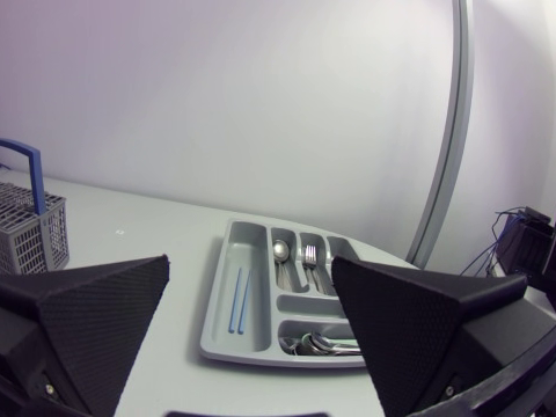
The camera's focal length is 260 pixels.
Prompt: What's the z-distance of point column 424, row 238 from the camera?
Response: 67.5 cm

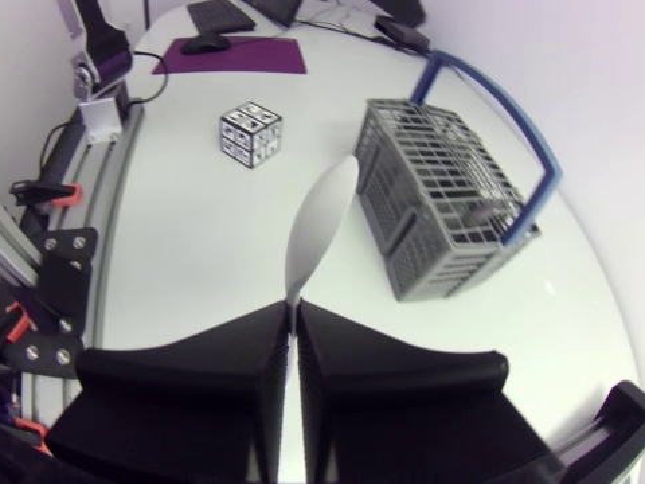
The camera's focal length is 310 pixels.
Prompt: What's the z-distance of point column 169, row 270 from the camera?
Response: 29.9 cm

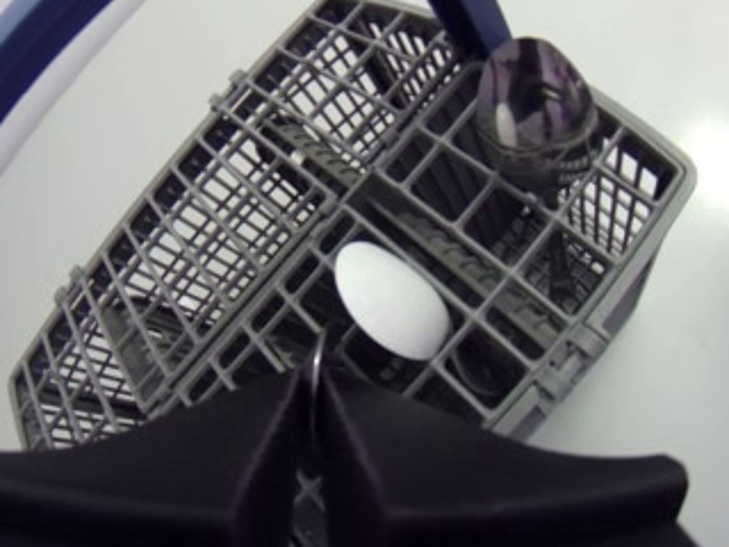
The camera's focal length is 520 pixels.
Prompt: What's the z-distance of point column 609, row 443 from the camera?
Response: 19.7 cm

